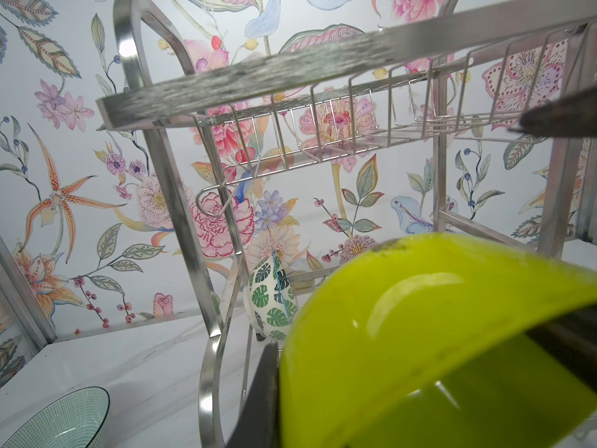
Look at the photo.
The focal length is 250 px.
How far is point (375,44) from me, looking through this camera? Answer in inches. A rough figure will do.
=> 4 inches
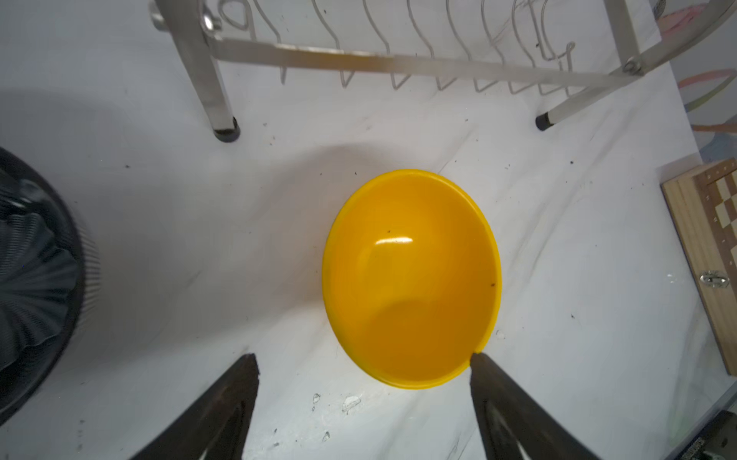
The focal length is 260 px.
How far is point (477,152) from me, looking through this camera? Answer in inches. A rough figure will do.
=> 10 inches
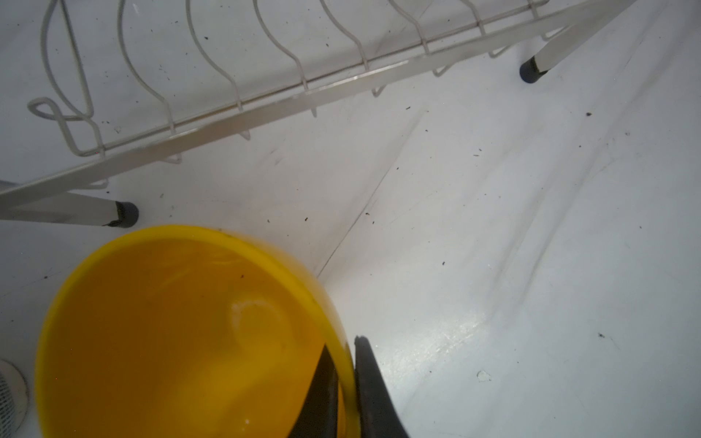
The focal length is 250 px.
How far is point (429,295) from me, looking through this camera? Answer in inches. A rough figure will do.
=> 7 inches
